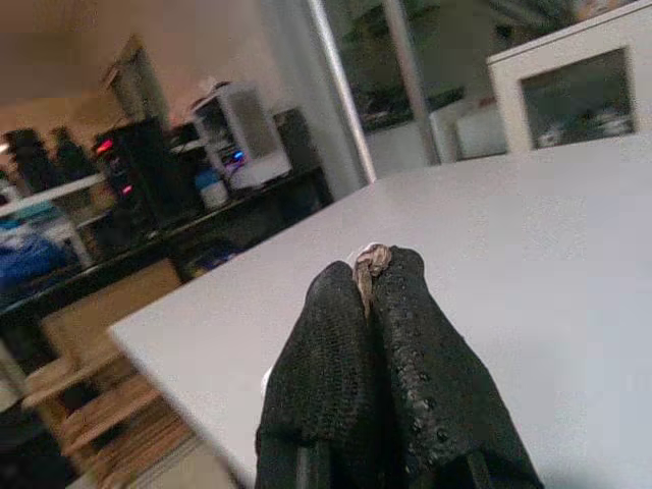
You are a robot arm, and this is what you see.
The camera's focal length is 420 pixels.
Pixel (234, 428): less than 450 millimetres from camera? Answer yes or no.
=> Yes
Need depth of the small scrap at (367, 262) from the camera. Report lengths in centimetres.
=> 10.2 centimetres
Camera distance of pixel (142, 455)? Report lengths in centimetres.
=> 130.1 centimetres
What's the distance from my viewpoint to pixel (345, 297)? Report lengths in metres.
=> 0.076 metres
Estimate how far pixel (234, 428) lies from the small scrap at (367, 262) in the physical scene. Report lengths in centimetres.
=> 25.5 centimetres
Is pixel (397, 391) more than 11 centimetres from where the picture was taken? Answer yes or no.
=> No
